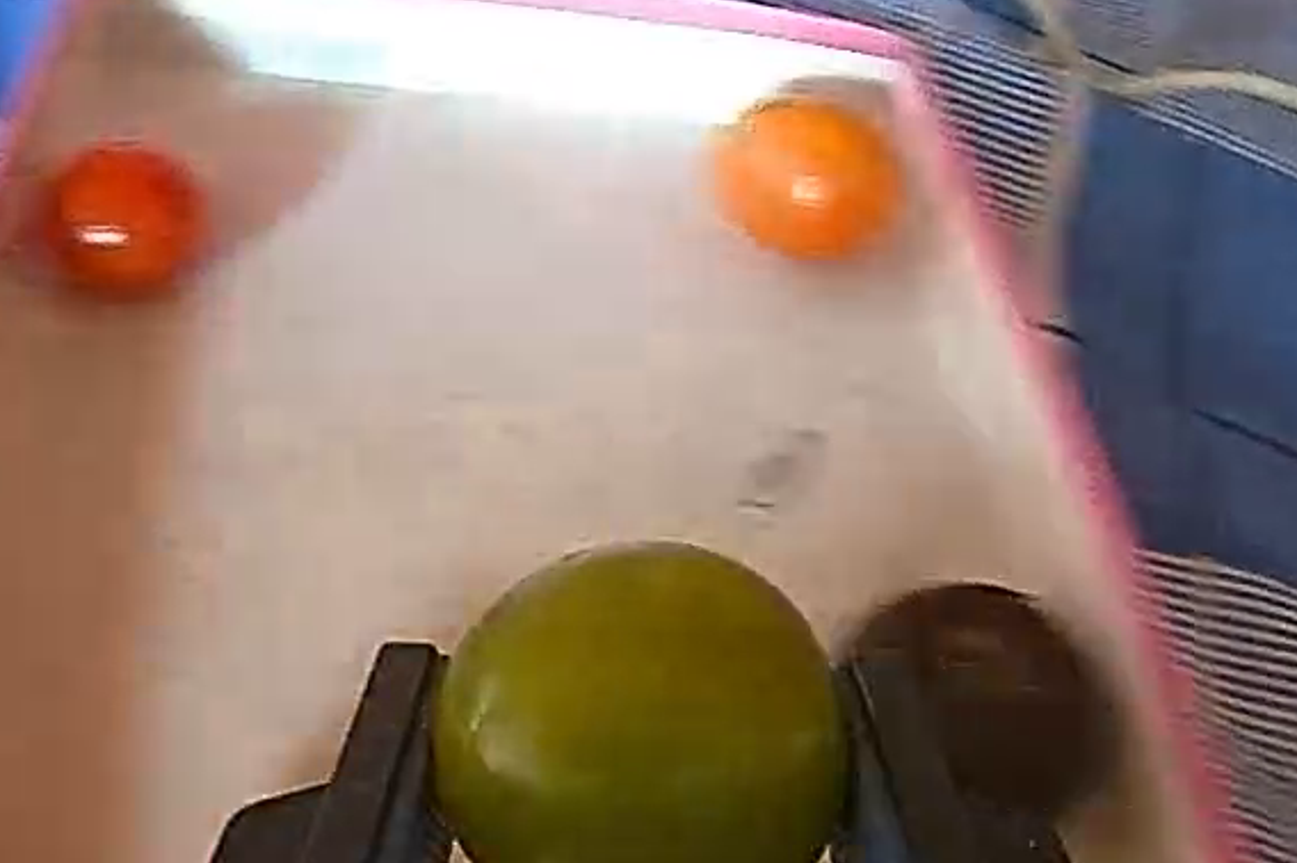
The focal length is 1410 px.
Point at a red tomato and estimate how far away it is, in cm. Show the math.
Location: (122, 218)
Opposite edges: (105, 299), (137, 147)
Apparent size = sqrt((137 - 105)^2 + (299 - 147)^2) = 155 px
True size: about 2.8 cm
Distance = focal length * true size / apparent size = 1410 * 2.8 / 155 = 25.5 cm
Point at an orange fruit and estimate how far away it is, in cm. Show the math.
Location: (811, 172)
Opposite edges: (711, 175), (905, 175)
Apparent size = 905 - 711 = 194 px
True size: about 4.1 cm
Distance = focal length * true size / apparent size = 1410 * 4.1 / 194 = 29.8 cm
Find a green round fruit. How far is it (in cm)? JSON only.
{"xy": [642, 749], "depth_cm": 9.9}
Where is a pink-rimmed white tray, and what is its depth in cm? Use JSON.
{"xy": [419, 373], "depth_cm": 25.2}
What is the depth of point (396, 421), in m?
0.244
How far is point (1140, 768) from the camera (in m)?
0.200
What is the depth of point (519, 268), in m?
0.278
